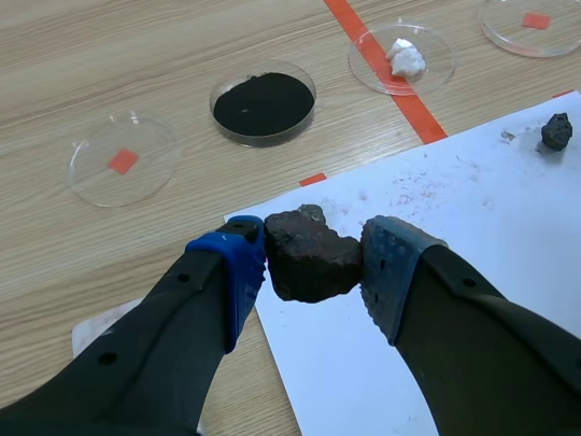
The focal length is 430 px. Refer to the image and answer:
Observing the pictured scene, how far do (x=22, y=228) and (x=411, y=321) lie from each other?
0.30 meters

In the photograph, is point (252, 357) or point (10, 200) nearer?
point (252, 357)

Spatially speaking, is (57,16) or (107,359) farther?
(57,16)

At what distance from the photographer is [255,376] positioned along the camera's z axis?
0.799 feet

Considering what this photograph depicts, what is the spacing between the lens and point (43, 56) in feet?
1.34

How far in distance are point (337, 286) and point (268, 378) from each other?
0.14 meters

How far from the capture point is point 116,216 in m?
0.31

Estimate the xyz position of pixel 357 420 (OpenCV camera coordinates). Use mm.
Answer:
(37, 112, 229)

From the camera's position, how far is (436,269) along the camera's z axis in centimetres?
10.0

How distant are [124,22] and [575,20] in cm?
42.4

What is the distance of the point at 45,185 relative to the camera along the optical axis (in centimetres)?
32.6

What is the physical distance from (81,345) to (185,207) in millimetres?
117

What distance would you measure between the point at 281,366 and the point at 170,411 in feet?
0.57

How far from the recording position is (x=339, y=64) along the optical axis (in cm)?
37.9

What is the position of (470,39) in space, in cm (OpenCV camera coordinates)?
(16.0, -15.9, 38.8)

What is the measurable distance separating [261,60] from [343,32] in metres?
0.08

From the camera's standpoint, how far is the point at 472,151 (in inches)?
12.65

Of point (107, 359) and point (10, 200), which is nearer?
point (107, 359)

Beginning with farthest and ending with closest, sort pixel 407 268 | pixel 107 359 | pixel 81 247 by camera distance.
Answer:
pixel 81 247 > pixel 407 268 > pixel 107 359

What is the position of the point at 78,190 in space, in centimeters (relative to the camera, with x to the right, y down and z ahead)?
(-16.4, -2.2, 32.1)

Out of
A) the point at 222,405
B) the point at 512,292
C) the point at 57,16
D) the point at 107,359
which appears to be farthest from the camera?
the point at 57,16

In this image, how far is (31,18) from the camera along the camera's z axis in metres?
0.44

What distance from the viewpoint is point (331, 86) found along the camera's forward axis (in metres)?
0.36
